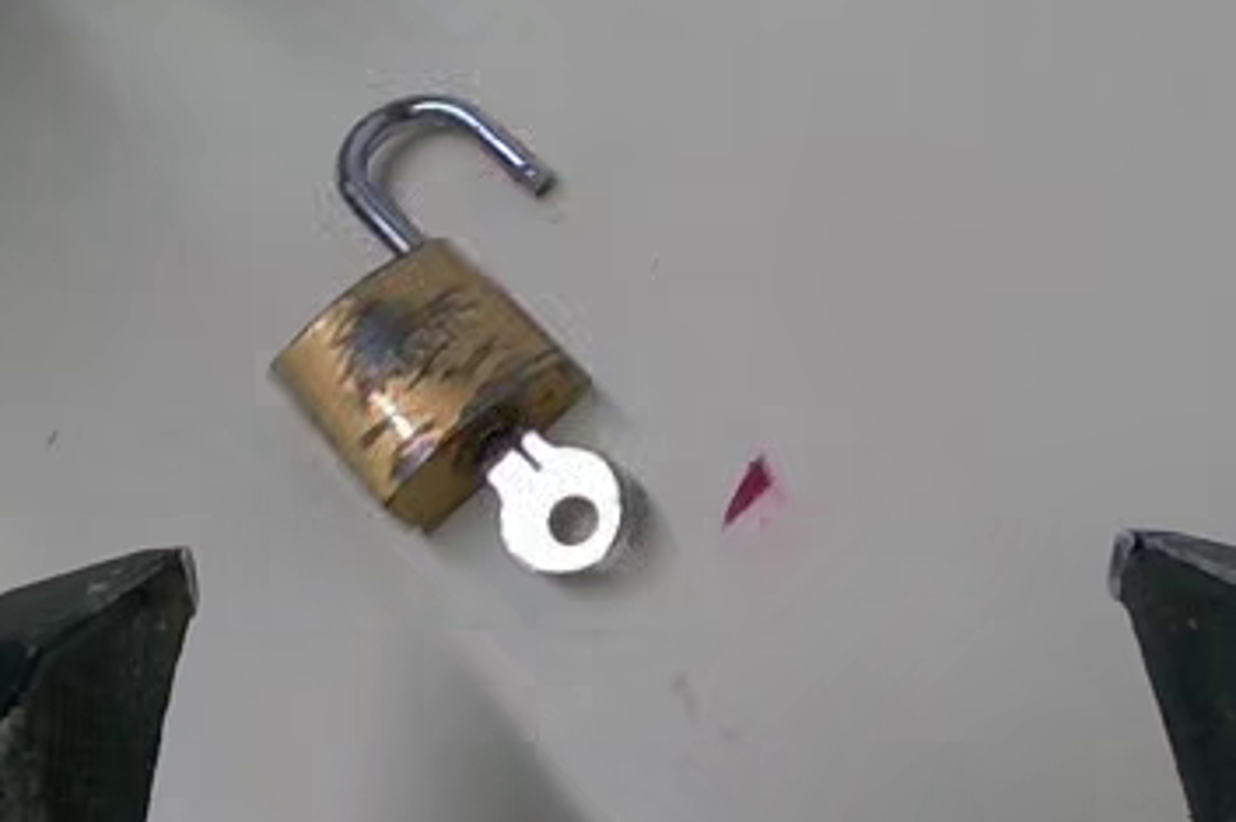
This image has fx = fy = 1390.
Tell me the width of the key in the real world. Measure in inches. Tell me briefly. -> roughly 0.6 in
